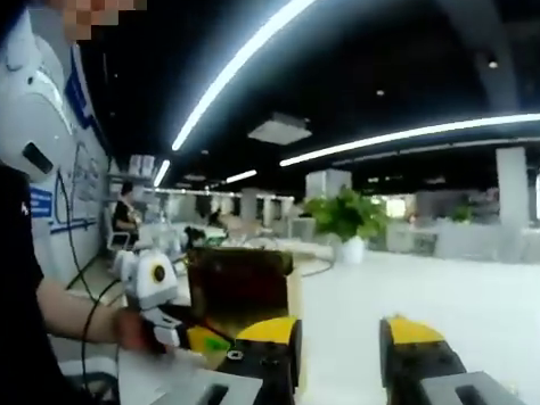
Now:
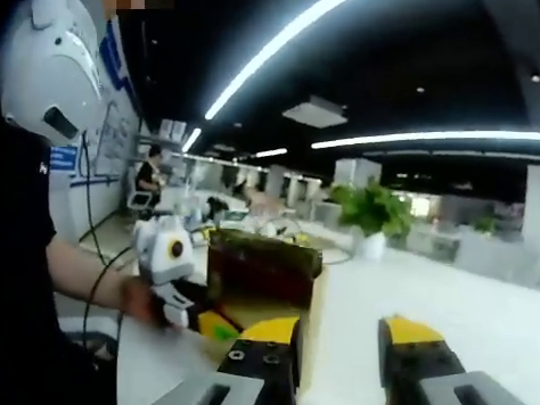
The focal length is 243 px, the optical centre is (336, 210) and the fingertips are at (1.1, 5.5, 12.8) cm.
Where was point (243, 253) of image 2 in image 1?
[218, 263]
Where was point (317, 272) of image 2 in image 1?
[289, 268]
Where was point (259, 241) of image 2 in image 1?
[233, 251]
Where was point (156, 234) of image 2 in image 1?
[138, 262]
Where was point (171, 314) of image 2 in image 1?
[162, 335]
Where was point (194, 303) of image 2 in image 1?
[181, 321]
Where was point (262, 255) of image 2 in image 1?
[236, 261]
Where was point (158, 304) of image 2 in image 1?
[149, 327]
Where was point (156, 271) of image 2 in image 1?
[142, 297]
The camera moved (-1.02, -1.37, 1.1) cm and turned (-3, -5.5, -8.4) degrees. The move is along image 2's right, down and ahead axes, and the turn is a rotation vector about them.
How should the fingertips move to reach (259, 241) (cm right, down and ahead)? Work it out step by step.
Match in image 1: (233, 251)
Lens distortion: small
Corrected for the turn = (233, 251) rotated by (3, 5.5, 8.4) degrees = (256, 224)
Parallax in y = 224 - 241 = -17 px
Pixels from centre = 224 - 210 = 14 px
Depth = (focal length × move down - pixels from centre × move ahead) / parallax = (243 × (-1.37) - 14 × 1.1) / (-17) = (-332.91 - 15.4) / (-17) = -348.31 / (-17) = 20.5 cm
Right of the camera ≈ -6.8 cm
Down from the camera ≈ 2.8 cm
Offset = (right, down, depth) - fingertips = (-6.8, 2.8, 20.5) - (1.1, 5.5, 12.8) = (-7.9, -2.7, 7.7) cm
Is that point where the fingertips would close? no
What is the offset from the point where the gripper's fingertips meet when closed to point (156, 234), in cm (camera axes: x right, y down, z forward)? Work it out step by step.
Match in image 1: (138, 262)
Lens distortion: too large to triangulate
Depth ≈ 24.0 cm
Right of the camera ≈ -22.5 cm
Down from the camera ≈ 3.0 cm
Offset = (right, down, depth) - fingertips = (-22.5, 3.0, 24.0) - (1.1, 5.5, 12.8) = (-23.6, -2.5, 11.2) cm
Is that point where the fingertips would close? no
